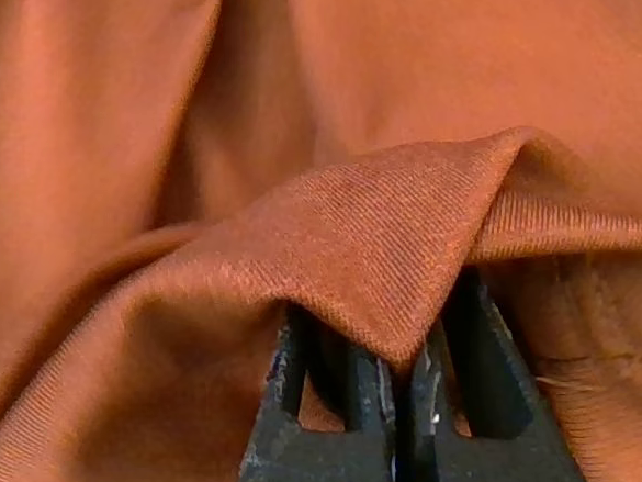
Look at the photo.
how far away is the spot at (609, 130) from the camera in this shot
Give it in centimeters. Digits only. 14.4
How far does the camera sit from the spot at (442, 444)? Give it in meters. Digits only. 0.083
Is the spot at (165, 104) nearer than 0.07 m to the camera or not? no
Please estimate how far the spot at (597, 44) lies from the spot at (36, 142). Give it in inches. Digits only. 5.3
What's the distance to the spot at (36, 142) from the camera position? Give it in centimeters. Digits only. 17.9
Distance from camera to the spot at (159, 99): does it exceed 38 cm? no
